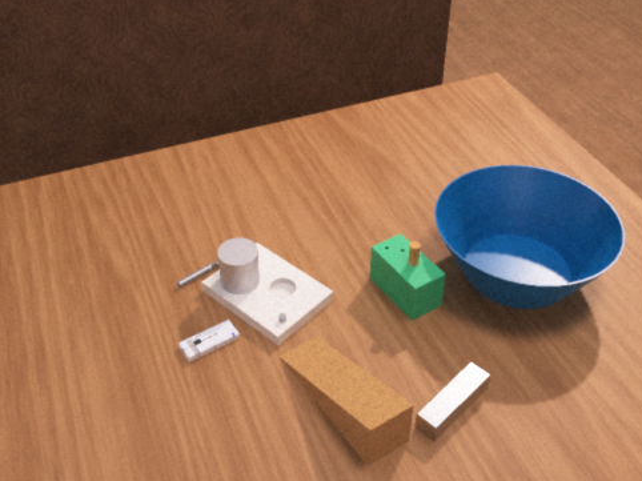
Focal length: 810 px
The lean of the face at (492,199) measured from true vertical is 28 deg.
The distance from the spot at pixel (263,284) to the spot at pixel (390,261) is 13.0 centimeters.
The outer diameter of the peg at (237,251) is 4.0 centimeters.
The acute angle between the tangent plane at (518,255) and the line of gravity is 90 deg.
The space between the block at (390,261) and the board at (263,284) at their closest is 4.9 centimeters.
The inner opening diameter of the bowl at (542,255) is 17.6 centimeters.
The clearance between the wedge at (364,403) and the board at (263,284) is 1.1 centimeters.
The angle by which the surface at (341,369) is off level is 20 deg.
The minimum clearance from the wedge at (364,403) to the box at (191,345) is 4.4 centimeters.
